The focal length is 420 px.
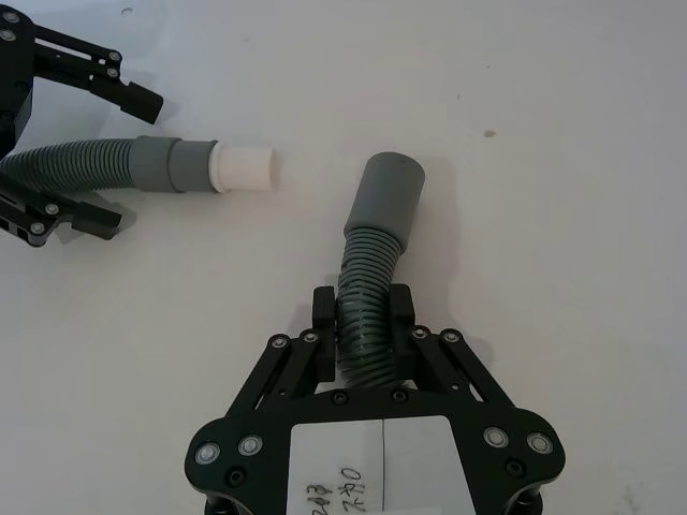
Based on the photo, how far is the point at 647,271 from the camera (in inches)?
6.36

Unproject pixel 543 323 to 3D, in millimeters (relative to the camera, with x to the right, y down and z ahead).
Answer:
(75, 25, 159)

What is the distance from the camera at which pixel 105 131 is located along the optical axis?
0.712 ft

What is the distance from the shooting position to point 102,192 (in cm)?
20.3

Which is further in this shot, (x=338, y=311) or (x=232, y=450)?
(x=338, y=311)

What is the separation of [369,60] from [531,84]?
0.261 ft

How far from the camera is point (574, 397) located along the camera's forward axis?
0.488 ft

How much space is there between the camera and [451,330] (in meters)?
0.151

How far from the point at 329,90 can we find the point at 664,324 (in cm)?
17.5

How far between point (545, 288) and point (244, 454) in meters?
0.125

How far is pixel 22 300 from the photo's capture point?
0.187 m

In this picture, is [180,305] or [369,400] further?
[180,305]

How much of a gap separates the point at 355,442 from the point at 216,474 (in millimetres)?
33

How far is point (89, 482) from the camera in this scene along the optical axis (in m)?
0.157

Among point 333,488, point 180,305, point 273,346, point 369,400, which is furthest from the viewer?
point 180,305

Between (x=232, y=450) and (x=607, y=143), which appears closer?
(x=232, y=450)

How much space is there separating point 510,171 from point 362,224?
71mm

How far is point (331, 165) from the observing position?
19.4 cm

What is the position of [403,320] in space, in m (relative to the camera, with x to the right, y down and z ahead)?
(0.021, 0.023, 0.156)

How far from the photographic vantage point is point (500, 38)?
210 mm

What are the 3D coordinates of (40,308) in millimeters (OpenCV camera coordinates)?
(-135, 23, 185)

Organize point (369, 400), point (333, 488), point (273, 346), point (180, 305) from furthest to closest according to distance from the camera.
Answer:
point (180, 305)
point (273, 346)
point (369, 400)
point (333, 488)

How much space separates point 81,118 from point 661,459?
296 millimetres
